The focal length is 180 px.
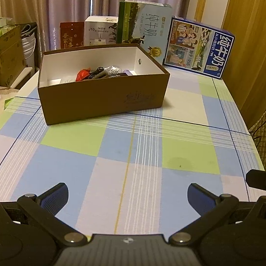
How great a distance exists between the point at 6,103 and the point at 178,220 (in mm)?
914

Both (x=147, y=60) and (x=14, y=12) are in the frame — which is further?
(x=14, y=12)

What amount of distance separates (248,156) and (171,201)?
0.29m

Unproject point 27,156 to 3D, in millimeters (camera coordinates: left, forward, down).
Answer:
(243, 369, 52)

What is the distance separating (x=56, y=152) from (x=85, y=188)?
11.8cm

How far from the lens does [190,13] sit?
3.803 ft

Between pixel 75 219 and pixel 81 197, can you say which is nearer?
pixel 75 219

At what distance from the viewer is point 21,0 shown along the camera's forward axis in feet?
3.96

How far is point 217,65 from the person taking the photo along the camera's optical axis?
72.0cm

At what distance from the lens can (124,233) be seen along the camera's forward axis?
284 mm

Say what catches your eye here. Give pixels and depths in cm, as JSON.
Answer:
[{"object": "checked tablecloth", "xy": [132, 151], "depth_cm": 42.2}, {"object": "brown cardboard box", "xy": [103, 102], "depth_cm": 46.1}]

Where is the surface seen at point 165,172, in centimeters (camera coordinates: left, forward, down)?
(-7.1, 38.9, 8.5)

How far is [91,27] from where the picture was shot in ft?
2.08

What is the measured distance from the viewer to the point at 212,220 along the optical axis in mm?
68

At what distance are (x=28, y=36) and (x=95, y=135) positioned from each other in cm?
141.0

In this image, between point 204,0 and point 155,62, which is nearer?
point 155,62

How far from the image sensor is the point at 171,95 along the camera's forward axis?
2.009 feet

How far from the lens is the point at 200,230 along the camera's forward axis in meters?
0.06
